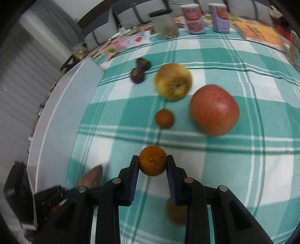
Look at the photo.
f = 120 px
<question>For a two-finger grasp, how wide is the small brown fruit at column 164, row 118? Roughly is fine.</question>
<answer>Roughly 29 mm</answer>
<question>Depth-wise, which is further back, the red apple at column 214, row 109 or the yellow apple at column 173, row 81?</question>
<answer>The yellow apple</answer>
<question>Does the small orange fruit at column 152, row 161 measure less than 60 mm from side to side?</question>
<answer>Yes</answer>
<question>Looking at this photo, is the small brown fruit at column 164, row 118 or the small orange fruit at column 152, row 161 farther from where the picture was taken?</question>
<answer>The small brown fruit</answer>
